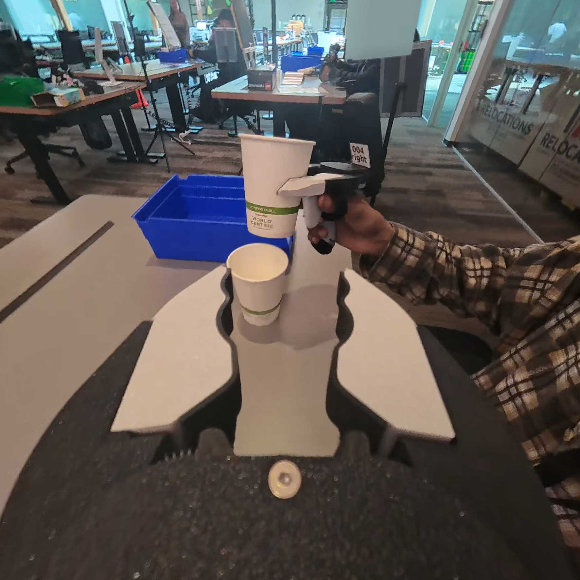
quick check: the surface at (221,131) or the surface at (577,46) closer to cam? surface at (577,46)
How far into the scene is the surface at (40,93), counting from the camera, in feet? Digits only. 6
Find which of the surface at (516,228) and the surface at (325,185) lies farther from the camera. surface at (516,228)
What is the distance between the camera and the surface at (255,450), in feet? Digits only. 1
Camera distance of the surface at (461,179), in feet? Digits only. 9
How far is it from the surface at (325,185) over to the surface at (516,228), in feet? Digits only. 8
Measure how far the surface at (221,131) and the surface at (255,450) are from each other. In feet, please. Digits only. 15
